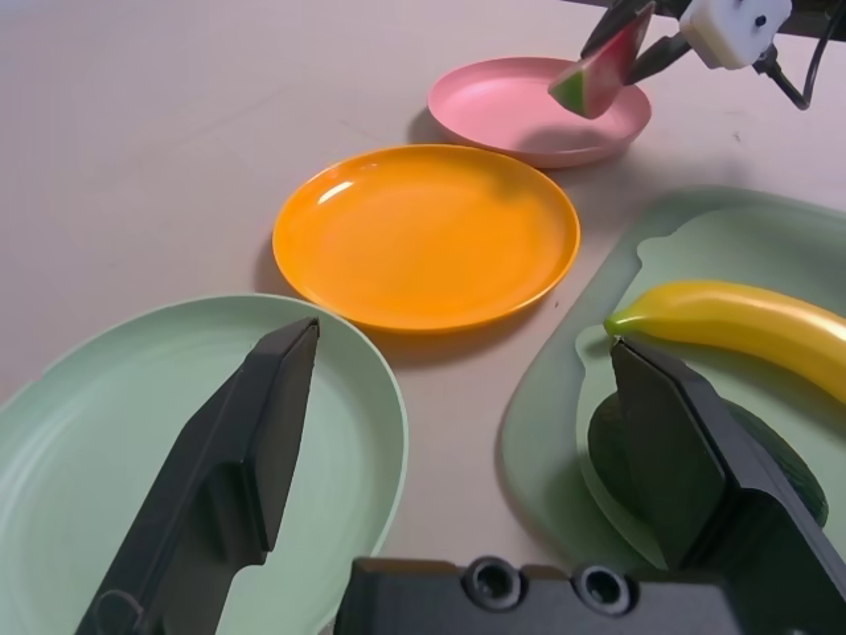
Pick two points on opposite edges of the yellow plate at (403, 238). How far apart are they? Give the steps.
Actual span ≈ 20.0 cm
Endpoints: (274, 238), (579, 238)
Apparent span = 579 − 274 = 305 px
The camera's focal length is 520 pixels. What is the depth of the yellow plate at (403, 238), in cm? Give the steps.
Distance = focal length × actual span / apparent span = 520 × 20.0 / 305 = 34.1 cm
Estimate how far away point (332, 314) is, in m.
0.282
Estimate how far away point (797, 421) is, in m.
0.251
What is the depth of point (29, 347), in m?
0.317
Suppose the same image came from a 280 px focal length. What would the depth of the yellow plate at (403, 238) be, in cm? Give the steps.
Distance = focal length × actual span / apparent span = 280 × 20.0 / 305 = 18.4 cm
